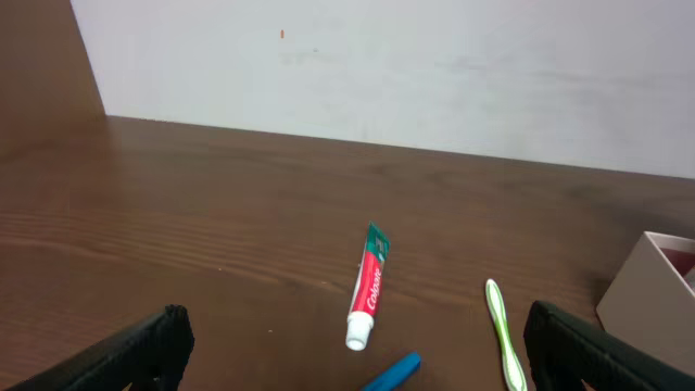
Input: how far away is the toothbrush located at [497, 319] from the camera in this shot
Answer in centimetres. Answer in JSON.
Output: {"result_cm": 30}
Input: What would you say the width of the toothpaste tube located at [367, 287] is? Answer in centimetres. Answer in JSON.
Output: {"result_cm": 2}
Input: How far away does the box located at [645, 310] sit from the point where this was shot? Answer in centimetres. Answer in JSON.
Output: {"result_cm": 25}
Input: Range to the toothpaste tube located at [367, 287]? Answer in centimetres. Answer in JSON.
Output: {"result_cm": 30}
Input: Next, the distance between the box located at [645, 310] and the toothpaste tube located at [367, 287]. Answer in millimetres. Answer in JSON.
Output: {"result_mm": 204}
